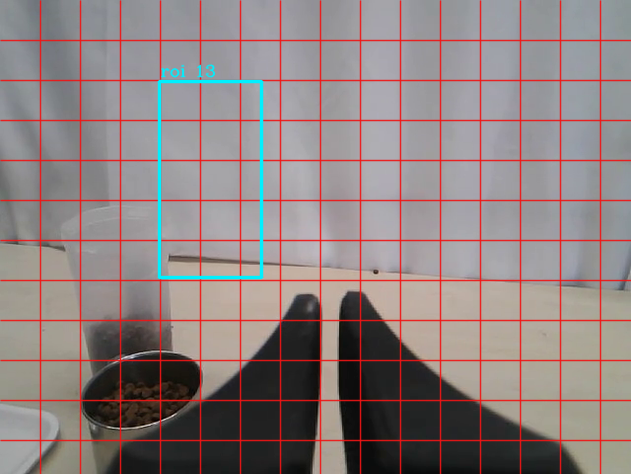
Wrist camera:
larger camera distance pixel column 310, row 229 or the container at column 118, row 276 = pixel column 310, row 229
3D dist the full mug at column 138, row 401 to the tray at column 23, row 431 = 12.6 cm
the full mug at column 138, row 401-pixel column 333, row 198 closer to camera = the full mug at column 138, row 401
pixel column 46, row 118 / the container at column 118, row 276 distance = 43.6 cm
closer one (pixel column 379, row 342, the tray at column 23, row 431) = pixel column 379, row 342
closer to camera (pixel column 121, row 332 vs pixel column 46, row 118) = pixel column 121, row 332
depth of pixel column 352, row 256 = 72.8 cm
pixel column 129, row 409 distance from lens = 35.7 cm
